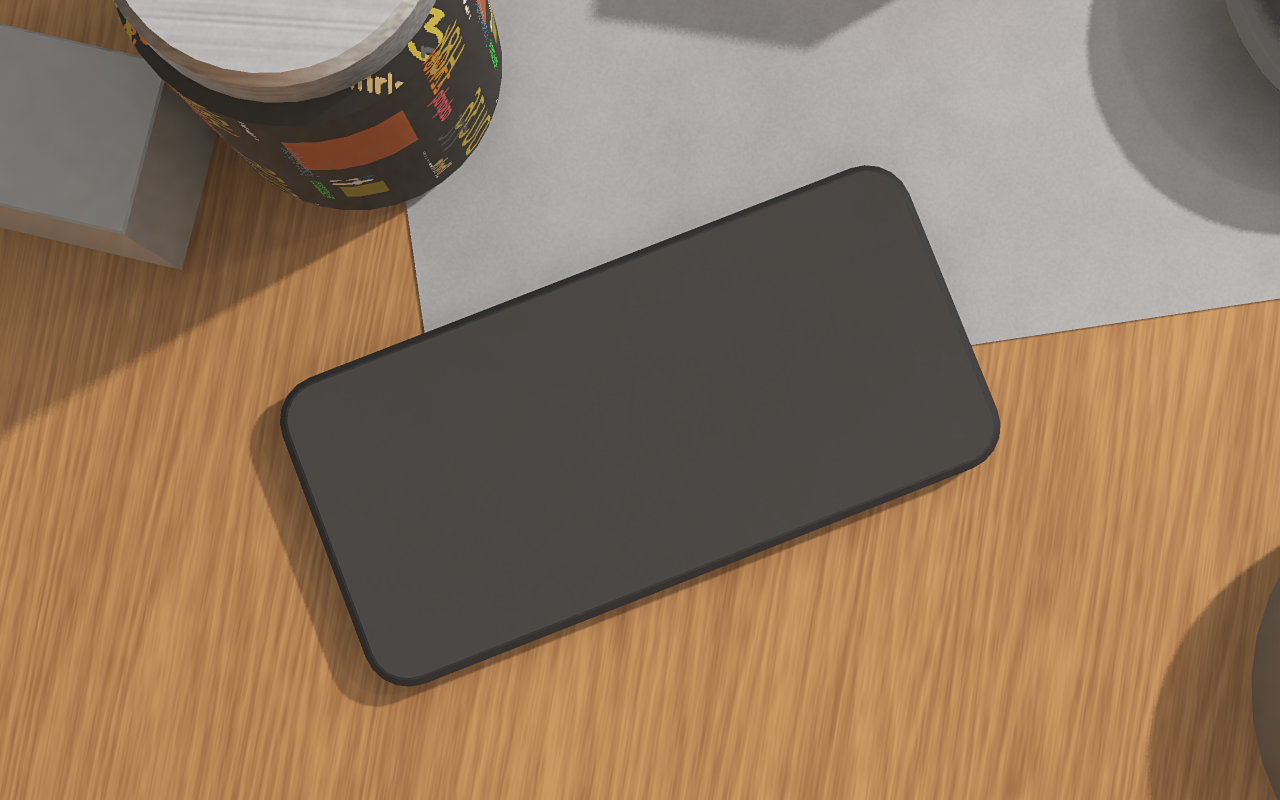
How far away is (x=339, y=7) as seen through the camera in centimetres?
31.9

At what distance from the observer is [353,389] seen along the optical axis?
1.361ft

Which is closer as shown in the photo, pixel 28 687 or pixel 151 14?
pixel 151 14

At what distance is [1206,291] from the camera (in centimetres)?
42.5

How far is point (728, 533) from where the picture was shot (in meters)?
0.412

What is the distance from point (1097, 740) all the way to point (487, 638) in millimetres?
140

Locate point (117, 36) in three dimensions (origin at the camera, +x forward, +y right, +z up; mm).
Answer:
(431, -122, 85)

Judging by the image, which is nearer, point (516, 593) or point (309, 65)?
point (309, 65)

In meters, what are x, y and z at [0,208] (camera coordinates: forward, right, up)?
(0.384, -0.133, 0.040)

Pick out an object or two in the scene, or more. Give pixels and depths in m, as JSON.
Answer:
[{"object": "phone", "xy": [638, 425], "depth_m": 0.414}]

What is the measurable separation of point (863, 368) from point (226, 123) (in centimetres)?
15.2

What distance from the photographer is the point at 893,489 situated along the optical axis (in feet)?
1.355

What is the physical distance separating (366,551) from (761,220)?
116 millimetres

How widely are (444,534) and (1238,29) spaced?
20.8 centimetres

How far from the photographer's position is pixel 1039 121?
0.428m

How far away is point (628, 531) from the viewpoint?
41.2 cm

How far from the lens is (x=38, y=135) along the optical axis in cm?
37.9

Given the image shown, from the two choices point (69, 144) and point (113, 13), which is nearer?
point (69, 144)
